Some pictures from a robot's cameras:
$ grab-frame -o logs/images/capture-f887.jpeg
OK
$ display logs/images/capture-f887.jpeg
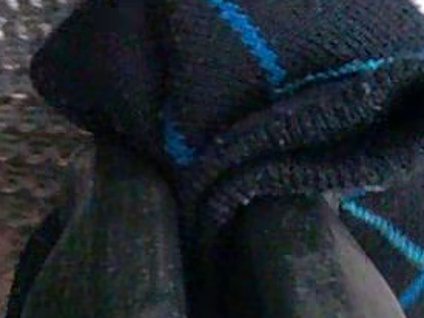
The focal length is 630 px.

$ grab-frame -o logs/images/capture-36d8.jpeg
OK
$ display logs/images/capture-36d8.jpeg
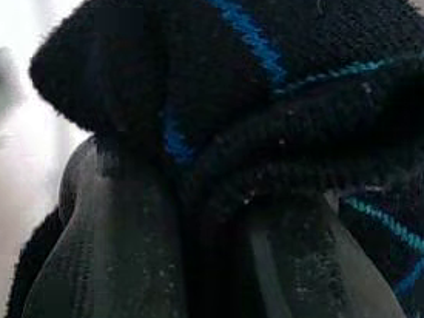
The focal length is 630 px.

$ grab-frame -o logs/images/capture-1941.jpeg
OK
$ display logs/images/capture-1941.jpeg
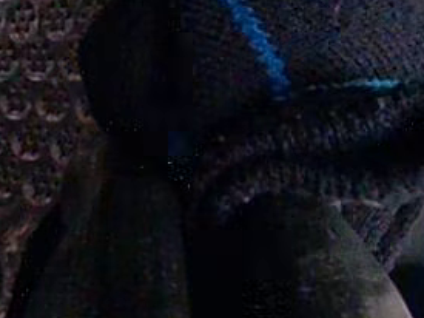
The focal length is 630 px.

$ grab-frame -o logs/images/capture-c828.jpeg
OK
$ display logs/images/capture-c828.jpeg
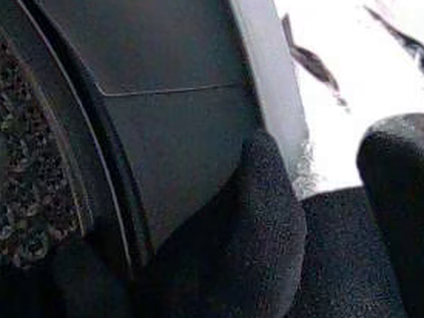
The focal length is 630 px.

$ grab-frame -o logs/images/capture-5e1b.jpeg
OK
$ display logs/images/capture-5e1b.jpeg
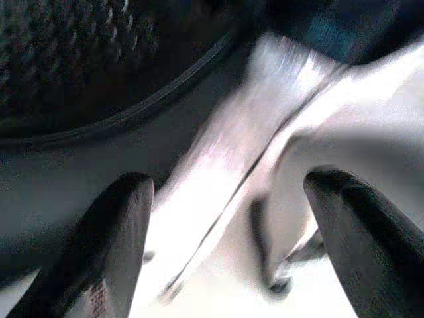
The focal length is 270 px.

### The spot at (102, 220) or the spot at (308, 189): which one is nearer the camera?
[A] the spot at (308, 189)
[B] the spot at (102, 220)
B

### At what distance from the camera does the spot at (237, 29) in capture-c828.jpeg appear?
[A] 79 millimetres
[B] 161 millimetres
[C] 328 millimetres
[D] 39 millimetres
B

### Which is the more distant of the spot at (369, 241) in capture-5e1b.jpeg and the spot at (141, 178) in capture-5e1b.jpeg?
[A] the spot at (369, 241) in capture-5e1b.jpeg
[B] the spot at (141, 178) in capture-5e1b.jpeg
B

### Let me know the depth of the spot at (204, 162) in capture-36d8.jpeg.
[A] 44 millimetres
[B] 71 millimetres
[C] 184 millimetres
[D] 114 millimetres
B

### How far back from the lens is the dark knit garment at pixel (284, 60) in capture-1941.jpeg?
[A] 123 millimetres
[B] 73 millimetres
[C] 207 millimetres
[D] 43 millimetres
B

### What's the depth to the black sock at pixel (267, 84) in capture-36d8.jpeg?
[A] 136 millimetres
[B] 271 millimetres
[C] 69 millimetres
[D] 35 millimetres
C

